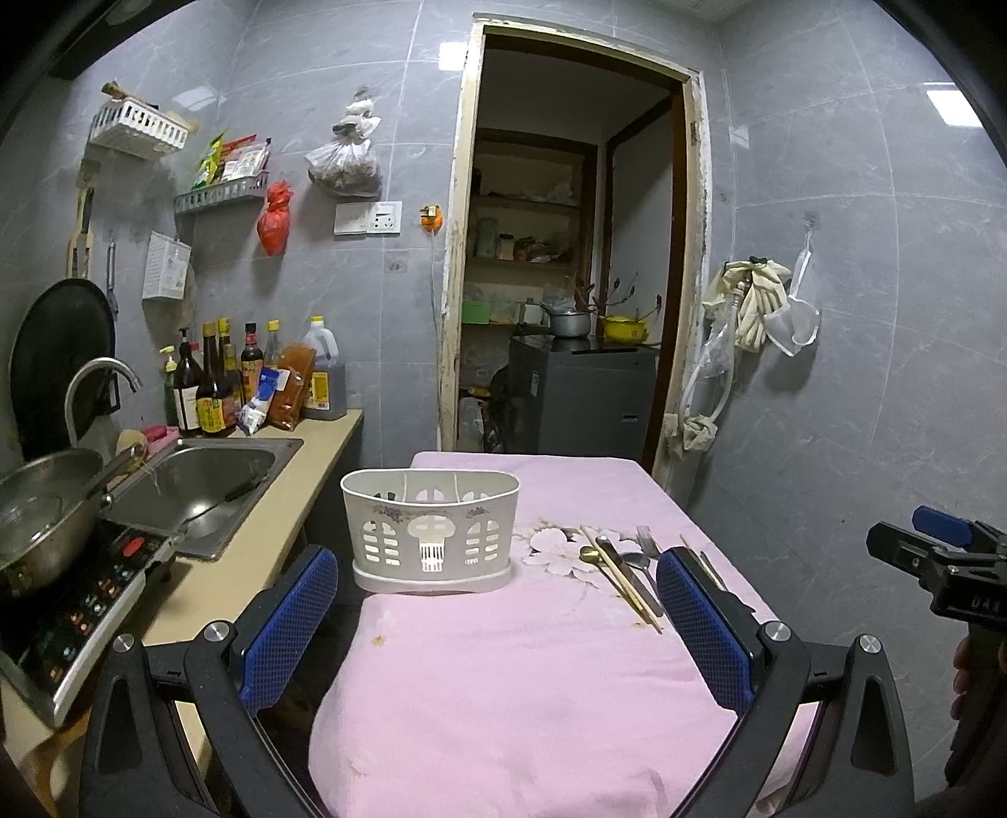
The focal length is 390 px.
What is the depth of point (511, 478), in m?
0.420
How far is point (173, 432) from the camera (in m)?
0.688
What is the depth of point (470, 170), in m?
0.815
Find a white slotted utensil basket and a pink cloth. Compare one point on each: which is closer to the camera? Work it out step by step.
White slotted utensil basket: at (425, 529), depth ≈ 37.1 cm
Pink cloth: at (522, 700), depth ≈ 27.9 cm
Compare the depths: 27.9 < 37.1
Closer: pink cloth
